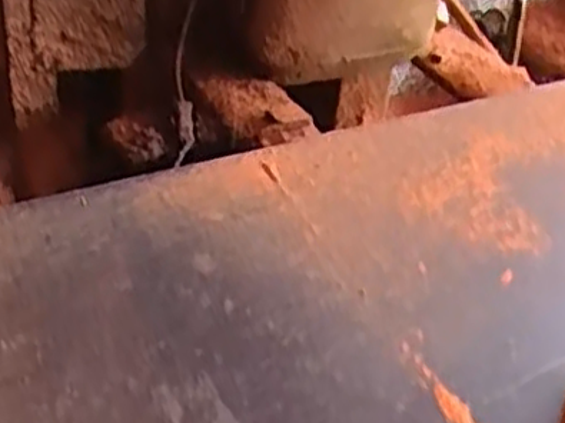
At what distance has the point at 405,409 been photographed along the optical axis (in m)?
0.46

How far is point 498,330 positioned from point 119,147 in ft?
1.08

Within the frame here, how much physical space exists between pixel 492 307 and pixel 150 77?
0.42 metres

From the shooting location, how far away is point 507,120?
0.67 m

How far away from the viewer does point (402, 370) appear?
18.69 inches

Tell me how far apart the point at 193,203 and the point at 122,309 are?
101mm

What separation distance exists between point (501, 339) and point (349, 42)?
0.34 m

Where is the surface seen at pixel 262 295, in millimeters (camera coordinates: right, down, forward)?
(-12, 46, 502)

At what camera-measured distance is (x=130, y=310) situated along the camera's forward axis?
481 mm

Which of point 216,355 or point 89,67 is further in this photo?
point 89,67

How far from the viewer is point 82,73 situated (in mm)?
770

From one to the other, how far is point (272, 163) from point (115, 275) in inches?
5.75

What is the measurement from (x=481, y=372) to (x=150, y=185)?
22.4cm

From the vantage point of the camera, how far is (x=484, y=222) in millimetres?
575

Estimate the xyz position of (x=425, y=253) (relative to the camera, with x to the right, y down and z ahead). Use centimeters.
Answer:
(8.2, 2.4, 54.4)

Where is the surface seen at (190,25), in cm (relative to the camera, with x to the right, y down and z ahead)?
(-8.1, -16.5, 77.7)

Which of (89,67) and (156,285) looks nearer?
(156,285)

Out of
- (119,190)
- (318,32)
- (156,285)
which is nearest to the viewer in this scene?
(156,285)

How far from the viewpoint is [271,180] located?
583 millimetres

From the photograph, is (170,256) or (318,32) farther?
(318,32)

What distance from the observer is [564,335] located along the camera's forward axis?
502 mm

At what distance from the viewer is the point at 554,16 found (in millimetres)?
1869

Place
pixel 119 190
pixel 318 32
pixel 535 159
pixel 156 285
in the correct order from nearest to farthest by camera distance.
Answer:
pixel 156 285 → pixel 119 190 → pixel 535 159 → pixel 318 32
